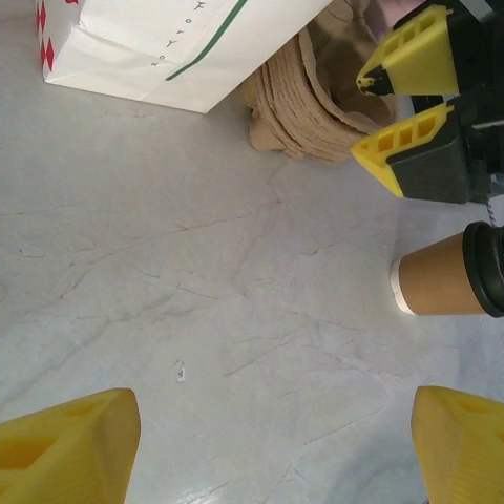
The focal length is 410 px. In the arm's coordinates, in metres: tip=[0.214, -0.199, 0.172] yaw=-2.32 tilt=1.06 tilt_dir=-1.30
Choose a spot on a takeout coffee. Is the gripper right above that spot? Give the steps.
Takeout coffee: pixel (456, 275)
Going straight down, the gripper lands at: (56, 415)
Gap right in the image ≈ 0.284 m
Gap up in the image ≈ 0.113 m
Image right, in the arm's axes = (cos(yaw), sin(yaw)) = (cos(-2.32), sin(-2.32)) = (-0.681, -0.732)
Image up, in the arm's axes = (-sin(yaw), cos(yaw)) = (0.732, -0.681)
Move = gap right · image right + gap up · image up = 0.284 · (-0.681, -0.732) + 0.113 · (0.732, -0.681) = (-0.111, -0.285) m
Target = tip + move = (0.214, -0.199) + (-0.111, -0.285) = (0.103, -0.484) m
Length of the move = √((-0.111)² + (-0.285)²) = 0.306 m
Lined up (within 0.02 m)? 0.306 ≥ 0.02, so no
